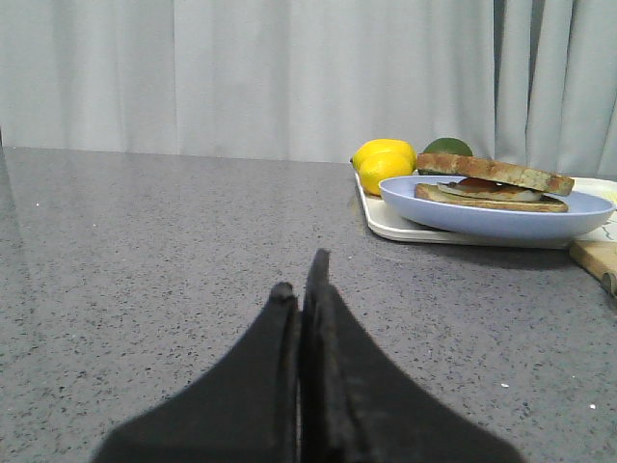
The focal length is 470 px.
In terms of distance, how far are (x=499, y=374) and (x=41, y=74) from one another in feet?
2.511

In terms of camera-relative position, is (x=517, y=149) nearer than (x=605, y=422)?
No

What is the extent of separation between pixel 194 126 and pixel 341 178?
0.852 feet

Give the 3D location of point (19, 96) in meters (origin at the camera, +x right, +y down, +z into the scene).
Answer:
(-0.458, -0.179, 0.754)

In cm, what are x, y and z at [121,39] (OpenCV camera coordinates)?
(-28.2, -25.7, 71.7)

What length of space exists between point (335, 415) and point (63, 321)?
28.3 centimetres

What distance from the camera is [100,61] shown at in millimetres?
729

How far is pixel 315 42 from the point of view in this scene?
2.362 ft

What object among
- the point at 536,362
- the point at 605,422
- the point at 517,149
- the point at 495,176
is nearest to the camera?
the point at 605,422

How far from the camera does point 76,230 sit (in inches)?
17.67

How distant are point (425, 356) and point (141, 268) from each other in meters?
0.227

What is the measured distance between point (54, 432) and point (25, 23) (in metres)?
0.705

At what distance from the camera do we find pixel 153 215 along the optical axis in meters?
0.496

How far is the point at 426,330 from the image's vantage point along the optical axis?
1.017 ft

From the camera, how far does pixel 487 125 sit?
0.765 meters

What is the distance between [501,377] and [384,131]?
54.6cm

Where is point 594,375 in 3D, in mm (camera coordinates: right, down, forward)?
(165, 96, 275)

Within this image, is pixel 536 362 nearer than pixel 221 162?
Yes

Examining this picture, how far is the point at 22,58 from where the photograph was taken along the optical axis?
734 millimetres

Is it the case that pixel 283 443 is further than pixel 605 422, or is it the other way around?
pixel 605 422

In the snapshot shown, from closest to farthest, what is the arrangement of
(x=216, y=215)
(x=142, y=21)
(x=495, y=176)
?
(x=495, y=176) < (x=216, y=215) < (x=142, y=21)

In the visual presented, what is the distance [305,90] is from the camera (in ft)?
2.436

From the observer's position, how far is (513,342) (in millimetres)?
303
